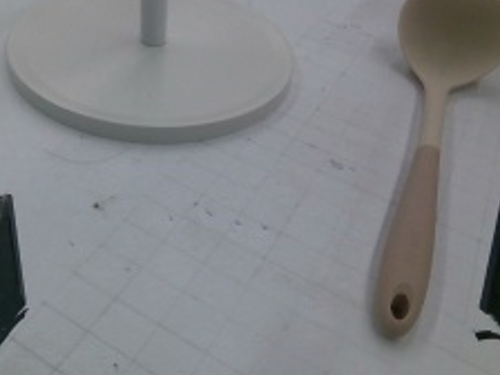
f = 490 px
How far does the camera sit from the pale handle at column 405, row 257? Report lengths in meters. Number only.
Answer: 0.234
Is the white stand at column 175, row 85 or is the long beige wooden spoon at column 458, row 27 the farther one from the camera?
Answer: long beige wooden spoon
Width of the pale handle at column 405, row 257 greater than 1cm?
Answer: Yes.
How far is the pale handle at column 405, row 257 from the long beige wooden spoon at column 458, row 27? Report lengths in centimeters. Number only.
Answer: 23.9
